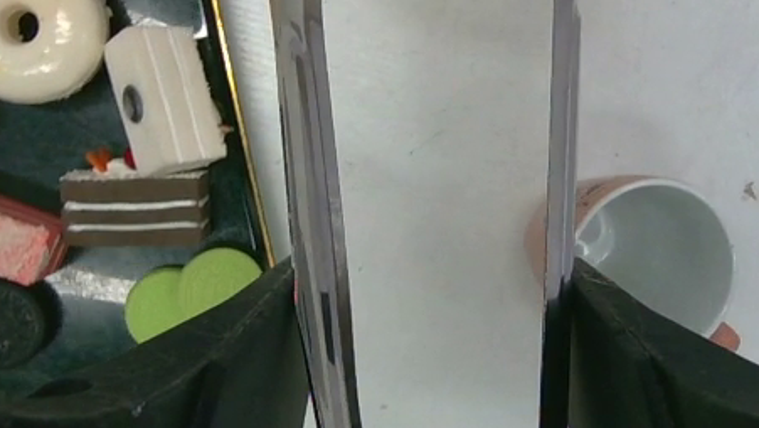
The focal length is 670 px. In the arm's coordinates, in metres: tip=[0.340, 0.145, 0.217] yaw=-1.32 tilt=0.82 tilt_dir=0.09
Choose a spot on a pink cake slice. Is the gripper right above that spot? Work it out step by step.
Pink cake slice: at (17, 240)
Going straight down, the gripper lands at: (374, 193)
Gap right in the image ≈ -0.163 m
Gap up in the image ≈ -0.017 m
Image right, in the arm's axes = (cos(yaw), sin(yaw)) = (cos(-1.32), sin(-1.32)) = (0.248, -0.969)
Image up, in the arm's axes = (-sin(yaw), cos(yaw)) = (0.969, 0.248)
Move = gap right × image right + gap up × image up = -0.163 × (0.248, -0.969) + (-0.017) × (0.969, 0.248) = (-0.057, 0.154) m
Target = tip + move = (0.340, 0.145) + (-0.057, 0.154) = (0.283, 0.299) m
Distance to move = √((-0.057)² + 0.154²) = 0.164 m
Lined up (within 0.02 m)? 0.164 ≥ 0.02, so no
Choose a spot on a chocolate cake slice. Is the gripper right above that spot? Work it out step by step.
Chocolate cake slice: at (118, 206)
Going straight down, the gripper lands at: (374, 193)
Gap right in the image ≈ -0.122 m
Gap up in the image ≈ -0.003 m
Image right, in the arm's axes = (cos(yaw), sin(yaw)) = (cos(-1.32), sin(-1.32)) = (0.248, -0.969)
Image up, in the arm's axes = (-sin(yaw), cos(yaw)) = (0.969, 0.248)
Move = gap right × image right + gap up × image up = -0.122 × (0.248, -0.969) + (-0.003) × (0.969, 0.248) = (-0.033, 0.117) m
Target = tip + move = (0.340, 0.145) + (-0.033, 0.117) = (0.307, 0.262) m
Distance to move = √((-0.033)² + 0.117²) = 0.122 m
Lined up (within 0.02 m)? 0.122 ≥ 0.02, so no
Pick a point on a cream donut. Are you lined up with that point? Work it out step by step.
Cream donut: at (24, 21)
Going straight down, the gripper lands at: (374, 193)
Gap right in the image ≈ -0.168 m
Gap up in the image ≈ 0.084 m
Image right, in the arm's axes = (cos(yaw), sin(yaw)) = (cos(-1.32), sin(-1.32)) = (0.248, -0.969)
Image up, in the arm's axes = (-sin(yaw), cos(yaw)) = (0.969, 0.248)
Move = gap right × image right + gap up × image up = -0.168 × (0.248, -0.969) + 0.084 × (0.969, 0.248) = (0.040, 0.184) m
Target = tip + move = (0.340, 0.145) + (0.040, 0.184) = (0.380, 0.329) m
Distance to move = √(0.040² + 0.184²) = 0.188 m
Lined up (within 0.02 m)? 0.188 ≥ 0.02, so no
